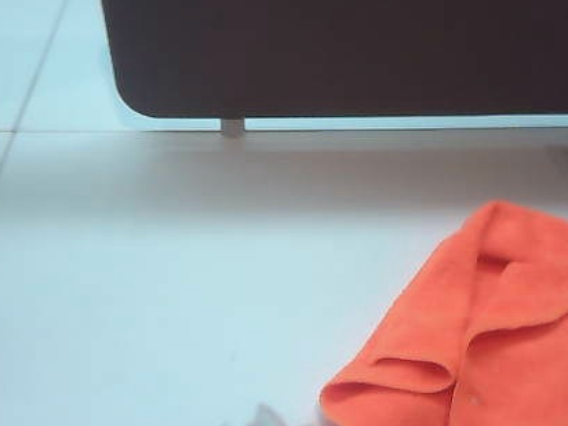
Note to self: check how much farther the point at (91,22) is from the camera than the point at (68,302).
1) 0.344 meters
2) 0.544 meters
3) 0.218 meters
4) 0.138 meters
1)
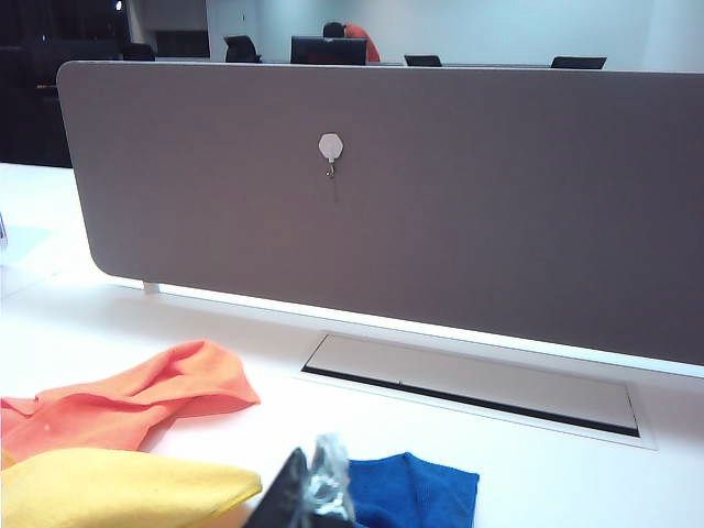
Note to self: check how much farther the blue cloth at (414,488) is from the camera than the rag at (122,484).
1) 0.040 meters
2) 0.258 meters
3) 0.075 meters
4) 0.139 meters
3)
